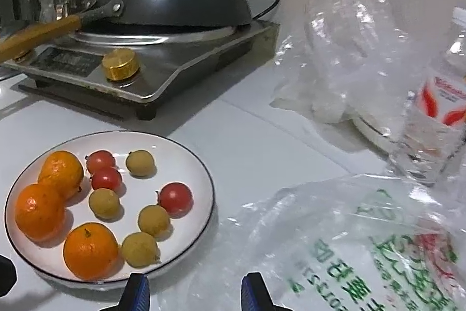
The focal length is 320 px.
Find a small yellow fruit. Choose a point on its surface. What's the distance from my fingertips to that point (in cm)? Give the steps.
Where the fingertips would meet: at (197, 285), depth ≈ 12.9 cm
Small yellow fruit: at (140, 250), depth ≈ 22.1 cm
Ahead = object depth - fingertip depth = 22.1 - 12.9 = 9.2 cm
Right of the fingertips ≈ -3.9 cm
Down from the fingertips ≈ 0.1 cm
Straight-line distance = sqrt(ahead^2 + right^2 + down^2) = sqrt(9.2^2 + (-3.9)^2 + 0.1^2) = 10.0 cm
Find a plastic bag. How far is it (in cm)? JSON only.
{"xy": [364, 255], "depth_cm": 25.3}
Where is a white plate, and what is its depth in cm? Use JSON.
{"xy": [174, 161], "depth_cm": 29.9}
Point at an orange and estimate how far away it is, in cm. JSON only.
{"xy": [91, 248], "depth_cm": 20.3}
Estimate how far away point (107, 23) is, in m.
0.422
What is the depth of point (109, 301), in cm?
21.5
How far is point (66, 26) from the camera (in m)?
0.384
